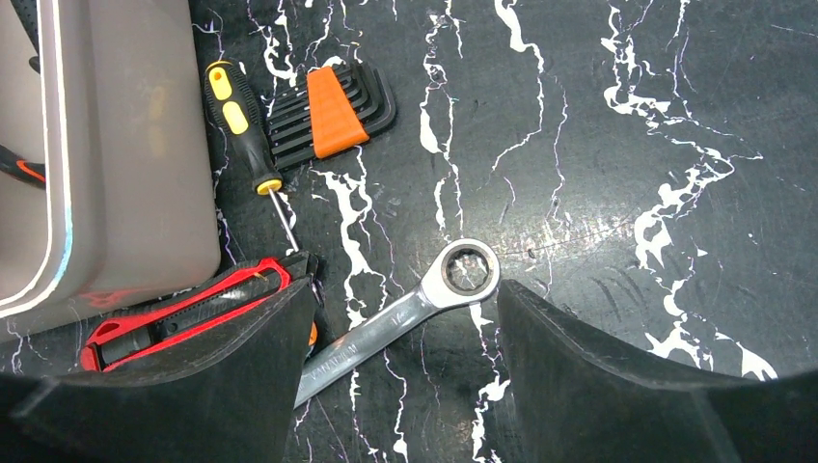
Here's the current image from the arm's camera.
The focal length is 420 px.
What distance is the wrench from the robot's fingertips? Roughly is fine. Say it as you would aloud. Seven centimetres
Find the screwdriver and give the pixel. <236, 121>
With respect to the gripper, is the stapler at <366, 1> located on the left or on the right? Stapler not visible
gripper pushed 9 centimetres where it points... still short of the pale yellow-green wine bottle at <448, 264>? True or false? No pale yellow-green wine bottle visible
